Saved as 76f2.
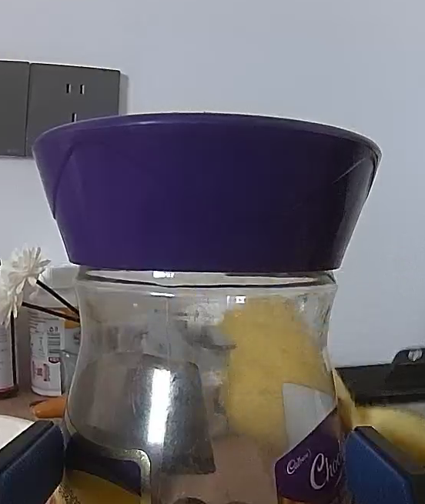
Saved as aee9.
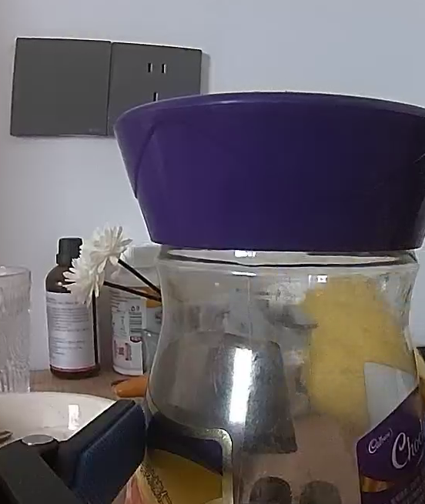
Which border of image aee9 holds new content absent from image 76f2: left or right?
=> Left
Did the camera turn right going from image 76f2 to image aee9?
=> No
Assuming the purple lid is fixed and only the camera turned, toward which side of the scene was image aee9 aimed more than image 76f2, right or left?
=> Left
